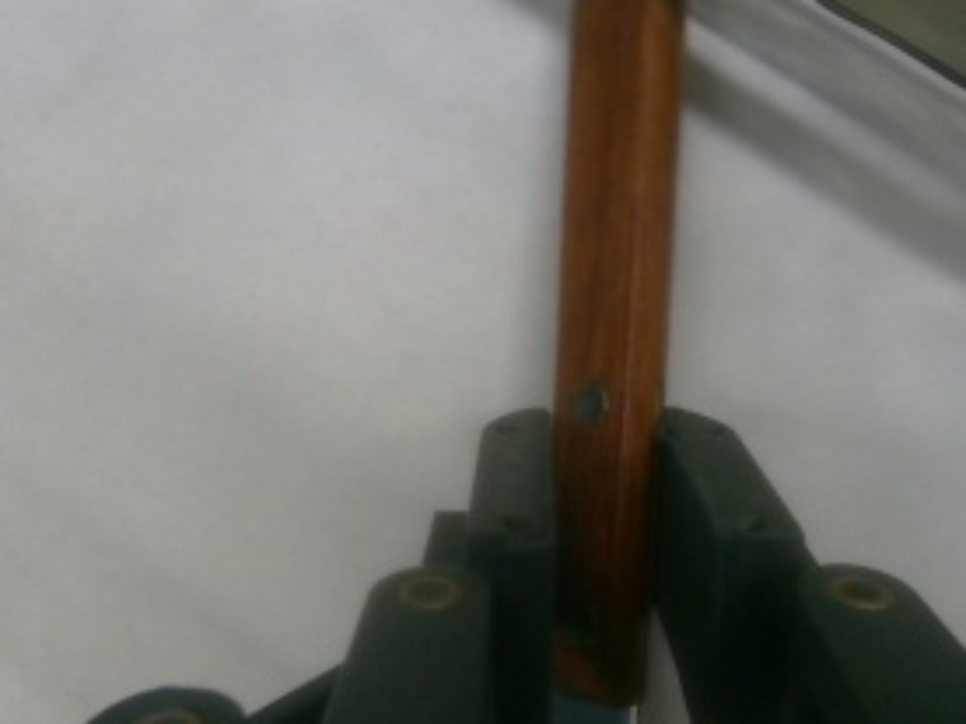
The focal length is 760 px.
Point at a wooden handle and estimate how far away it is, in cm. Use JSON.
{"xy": [607, 617], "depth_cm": 8.5}
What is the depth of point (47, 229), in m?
0.121
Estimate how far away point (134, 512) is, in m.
0.118
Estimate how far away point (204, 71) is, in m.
0.121
